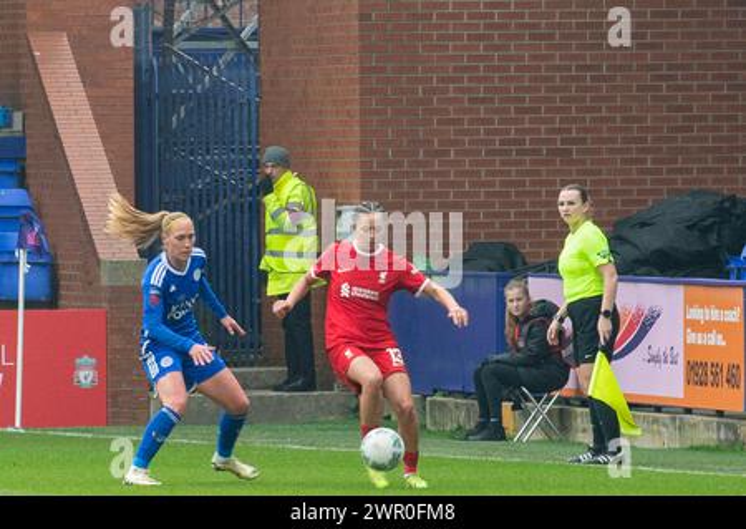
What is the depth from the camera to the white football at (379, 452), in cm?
1518.8
